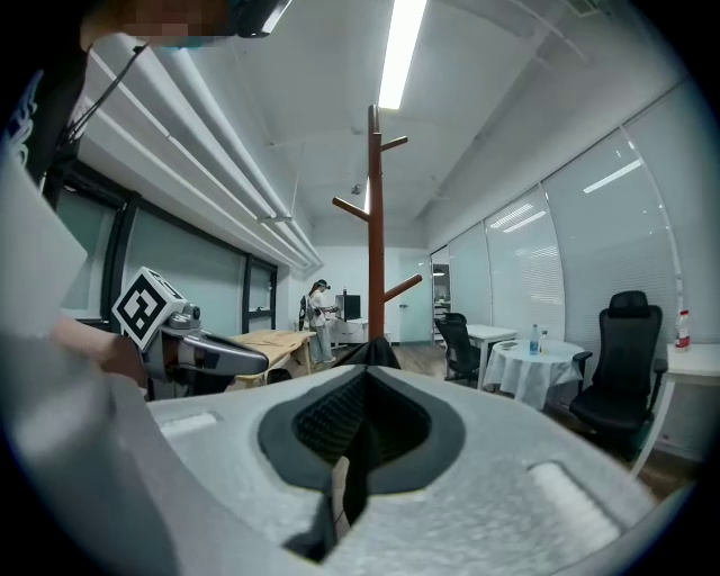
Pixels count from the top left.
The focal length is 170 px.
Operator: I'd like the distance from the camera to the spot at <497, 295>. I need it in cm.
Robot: 209.6 centimetres
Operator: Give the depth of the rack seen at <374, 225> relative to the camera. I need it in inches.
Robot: 14.1 inches
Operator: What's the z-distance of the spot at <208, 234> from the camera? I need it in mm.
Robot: 1542 millimetres
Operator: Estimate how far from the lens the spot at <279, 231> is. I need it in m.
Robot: 2.124 metres
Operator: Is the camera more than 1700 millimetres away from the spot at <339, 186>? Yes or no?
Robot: yes
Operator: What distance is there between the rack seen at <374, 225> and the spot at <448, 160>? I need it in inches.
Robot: 127.9 inches
